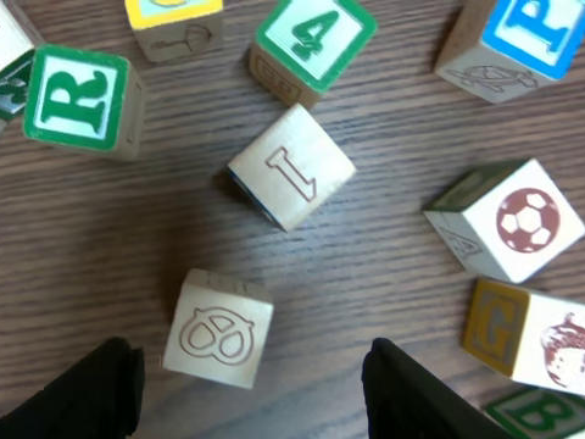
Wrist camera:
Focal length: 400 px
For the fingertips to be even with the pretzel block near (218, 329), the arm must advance 27 millimeters.
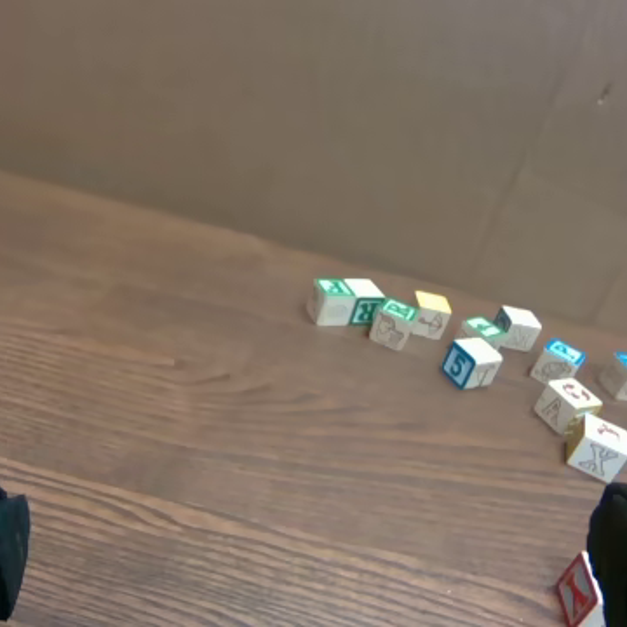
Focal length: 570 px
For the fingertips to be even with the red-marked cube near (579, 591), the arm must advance 131 millimeters.
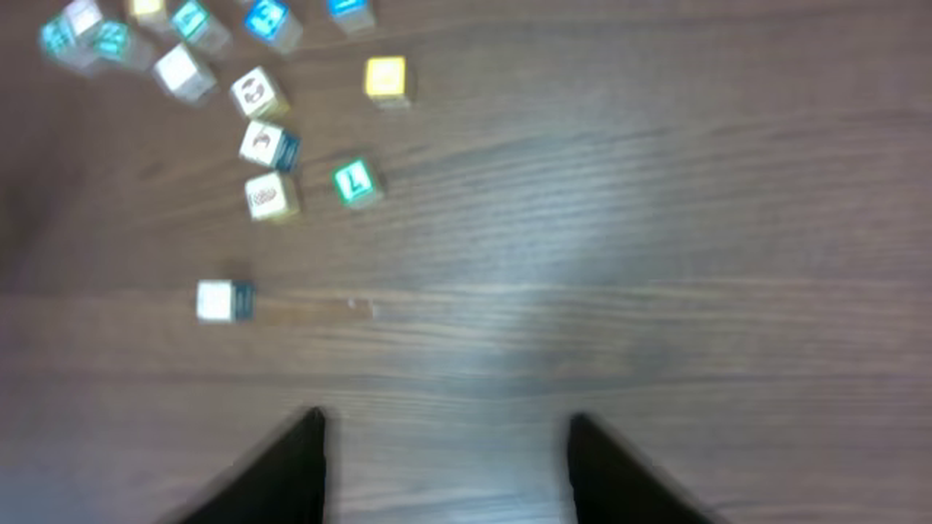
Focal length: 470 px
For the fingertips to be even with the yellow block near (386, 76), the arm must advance 330 millimeters.
